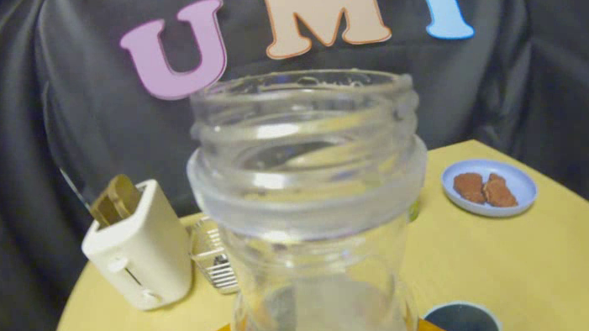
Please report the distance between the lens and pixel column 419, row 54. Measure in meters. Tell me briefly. The z-distance from the camera to pixel column 419, row 54 is 0.694 meters.
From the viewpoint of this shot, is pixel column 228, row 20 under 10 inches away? No.
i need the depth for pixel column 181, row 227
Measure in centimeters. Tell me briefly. From the lens, pixel column 181, row 227 is about 51.6 centimeters away.
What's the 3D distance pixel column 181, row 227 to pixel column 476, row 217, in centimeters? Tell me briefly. The distance of pixel column 181, row 227 from pixel column 476, row 217 is about 56.1 centimeters.
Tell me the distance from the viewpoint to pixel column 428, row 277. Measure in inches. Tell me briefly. Pixel column 428, row 277 appears at a camera distance of 12.0 inches.
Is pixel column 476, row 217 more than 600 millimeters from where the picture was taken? No.
